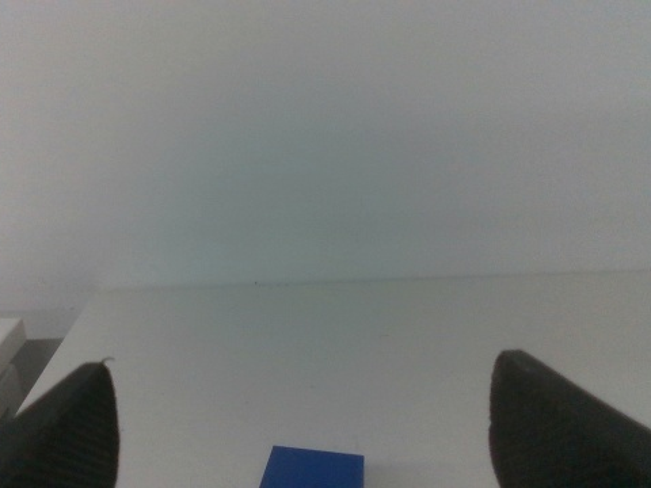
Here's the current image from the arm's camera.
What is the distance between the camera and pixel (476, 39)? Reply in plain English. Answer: The estimated depth of pixel (476, 39) from the camera is 0.564 meters.
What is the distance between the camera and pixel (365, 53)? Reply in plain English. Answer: In this image, the depth of pixel (365, 53) is roughly 0.563 meters.
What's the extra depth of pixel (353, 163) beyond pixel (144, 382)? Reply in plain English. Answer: From the camera, pixel (353, 163) is more distant than pixel (144, 382) by 0.118 meters.
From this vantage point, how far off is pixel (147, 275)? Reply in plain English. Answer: The depth of pixel (147, 275) is 0.637 meters.
